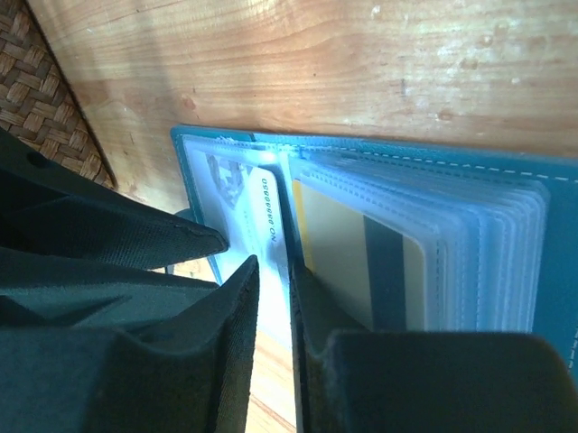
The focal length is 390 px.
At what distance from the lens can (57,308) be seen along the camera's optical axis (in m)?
0.137

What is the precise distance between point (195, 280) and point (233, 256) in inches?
1.21

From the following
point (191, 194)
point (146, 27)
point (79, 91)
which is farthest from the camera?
point (79, 91)

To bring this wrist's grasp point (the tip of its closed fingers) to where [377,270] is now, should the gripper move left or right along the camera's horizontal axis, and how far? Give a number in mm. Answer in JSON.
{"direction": "right", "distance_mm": 27}

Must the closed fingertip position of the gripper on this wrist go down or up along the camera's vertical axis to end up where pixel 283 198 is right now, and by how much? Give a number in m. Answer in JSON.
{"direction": "up", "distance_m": 0.025}

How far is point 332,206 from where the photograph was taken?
102mm

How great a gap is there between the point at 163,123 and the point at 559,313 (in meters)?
0.166

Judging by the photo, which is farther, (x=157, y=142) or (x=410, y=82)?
(x=157, y=142)

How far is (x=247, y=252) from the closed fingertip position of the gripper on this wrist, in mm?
22

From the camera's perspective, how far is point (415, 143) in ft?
0.313

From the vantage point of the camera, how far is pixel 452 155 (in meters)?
0.089

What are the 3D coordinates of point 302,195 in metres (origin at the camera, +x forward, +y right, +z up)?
(0.114, 0.004, 0.006)

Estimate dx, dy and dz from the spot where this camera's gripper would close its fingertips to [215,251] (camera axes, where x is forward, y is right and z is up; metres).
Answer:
(0.028, -0.028, 0.003)

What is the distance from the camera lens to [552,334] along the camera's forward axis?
0.283 ft

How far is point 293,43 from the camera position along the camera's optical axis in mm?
109

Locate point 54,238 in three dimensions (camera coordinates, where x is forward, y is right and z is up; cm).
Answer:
(16.1, -9.8, -0.9)

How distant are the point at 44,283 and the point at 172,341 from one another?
77mm

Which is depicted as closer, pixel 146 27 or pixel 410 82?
pixel 410 82

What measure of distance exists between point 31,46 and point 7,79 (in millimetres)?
26

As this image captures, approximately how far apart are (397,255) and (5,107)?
247 millimetres

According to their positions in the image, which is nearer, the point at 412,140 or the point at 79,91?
the point at 412,140

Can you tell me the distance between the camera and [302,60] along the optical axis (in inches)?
4.32

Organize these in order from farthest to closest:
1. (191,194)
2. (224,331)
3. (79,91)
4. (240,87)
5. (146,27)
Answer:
(79,91) → (191,194) → (146,27) → (240,87) → (224,331)

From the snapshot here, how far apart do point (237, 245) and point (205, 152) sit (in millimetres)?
43

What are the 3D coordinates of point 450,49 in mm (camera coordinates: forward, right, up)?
(81, 34, 35)

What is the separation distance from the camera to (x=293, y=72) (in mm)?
114

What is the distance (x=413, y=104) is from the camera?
9.2cm
